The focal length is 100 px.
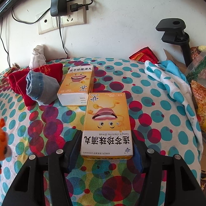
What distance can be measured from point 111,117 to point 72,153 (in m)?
0.057

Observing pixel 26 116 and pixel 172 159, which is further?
pixel 26 116

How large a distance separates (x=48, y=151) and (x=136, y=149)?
11.6 centimetres

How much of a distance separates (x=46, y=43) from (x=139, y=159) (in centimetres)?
48.6

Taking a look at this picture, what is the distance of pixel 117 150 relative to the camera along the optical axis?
0.262 feet

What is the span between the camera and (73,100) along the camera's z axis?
154 mm

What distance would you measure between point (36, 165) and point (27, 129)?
11.6cm

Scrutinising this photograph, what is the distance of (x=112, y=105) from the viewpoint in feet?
0.385

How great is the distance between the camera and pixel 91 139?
0.088 metres

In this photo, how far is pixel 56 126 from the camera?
13.5cm

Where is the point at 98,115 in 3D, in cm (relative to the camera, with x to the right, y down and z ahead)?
(-0.5, 1.4, 10.8)

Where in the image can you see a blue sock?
(39, 88)

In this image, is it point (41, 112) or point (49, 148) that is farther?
point (41, 112)

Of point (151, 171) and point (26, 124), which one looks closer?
point (151, 171)

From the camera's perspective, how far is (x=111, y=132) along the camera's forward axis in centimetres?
9.3

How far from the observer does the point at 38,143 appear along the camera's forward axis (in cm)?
11.3

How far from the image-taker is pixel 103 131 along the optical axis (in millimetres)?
94

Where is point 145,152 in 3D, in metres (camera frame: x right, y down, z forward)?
(0.036, 0.042, 0.068)

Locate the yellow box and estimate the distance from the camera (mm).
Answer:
(107, 125), 99 mm
